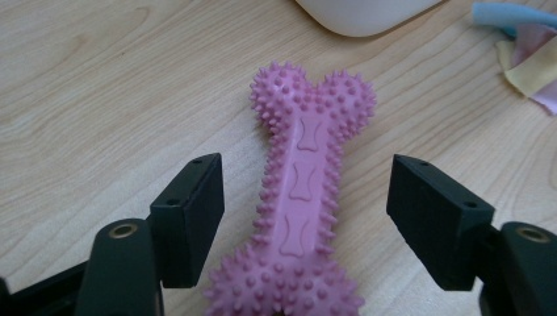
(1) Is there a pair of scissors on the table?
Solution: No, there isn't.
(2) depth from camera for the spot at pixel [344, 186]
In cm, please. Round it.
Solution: 14 centimeters
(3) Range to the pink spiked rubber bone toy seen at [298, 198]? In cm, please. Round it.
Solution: 9 centimeters
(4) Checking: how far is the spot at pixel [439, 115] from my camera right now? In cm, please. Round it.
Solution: 15 centimeters
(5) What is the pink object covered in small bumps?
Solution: A bone-shaped toy
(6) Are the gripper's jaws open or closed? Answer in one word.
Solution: Open
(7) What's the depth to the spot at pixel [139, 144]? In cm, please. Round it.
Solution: 15 centimeters
